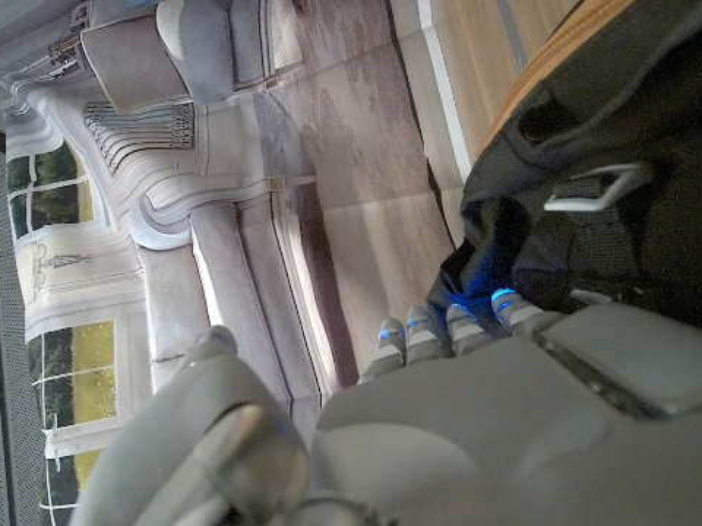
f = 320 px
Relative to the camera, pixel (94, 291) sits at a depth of 57 centimeters.
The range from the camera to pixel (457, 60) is 43 centimeters.
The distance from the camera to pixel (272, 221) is 44 centimeters.
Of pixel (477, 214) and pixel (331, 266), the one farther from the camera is pixel (331, 266).
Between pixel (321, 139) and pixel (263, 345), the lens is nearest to pixel (263, 345).
